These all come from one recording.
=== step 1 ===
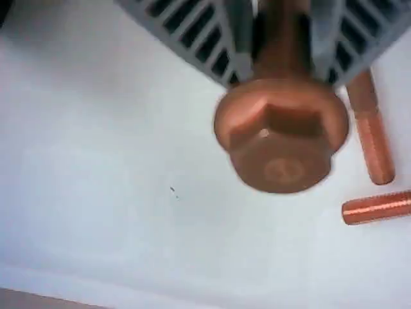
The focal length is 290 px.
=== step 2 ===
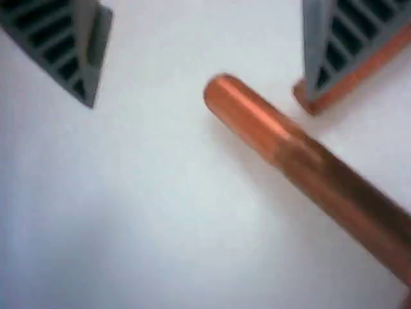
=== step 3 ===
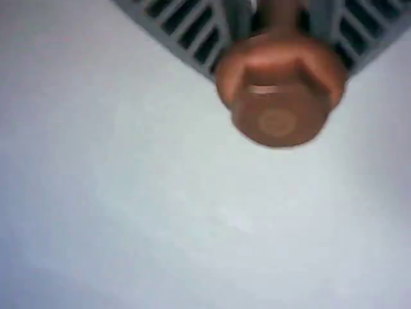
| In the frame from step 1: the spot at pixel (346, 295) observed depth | 232 millimeters. |
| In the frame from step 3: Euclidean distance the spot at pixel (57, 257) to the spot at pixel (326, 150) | 220 millimeters. |
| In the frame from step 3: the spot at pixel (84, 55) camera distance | 171 millimeters. |
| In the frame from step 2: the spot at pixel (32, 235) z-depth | 160 millimeters. |
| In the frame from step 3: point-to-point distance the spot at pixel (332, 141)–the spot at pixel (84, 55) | 160 millimeters. |
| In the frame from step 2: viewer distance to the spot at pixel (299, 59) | 147 millimeters. |
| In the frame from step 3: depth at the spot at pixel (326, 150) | 187 millimeters. |
